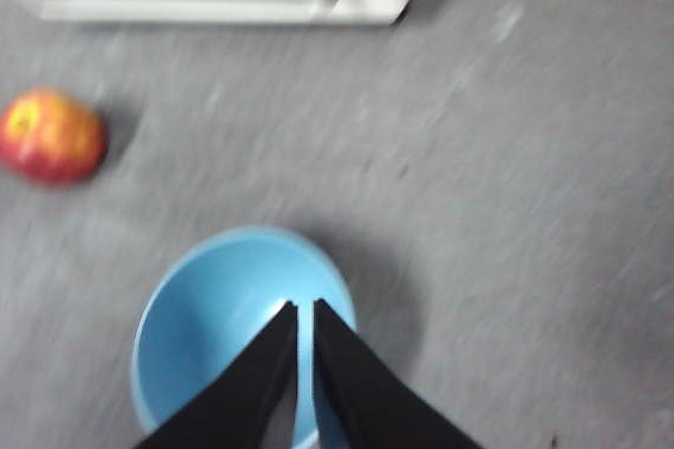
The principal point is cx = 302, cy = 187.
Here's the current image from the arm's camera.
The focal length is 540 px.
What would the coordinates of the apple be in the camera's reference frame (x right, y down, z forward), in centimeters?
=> (-18.2, -3.5, 38.6)
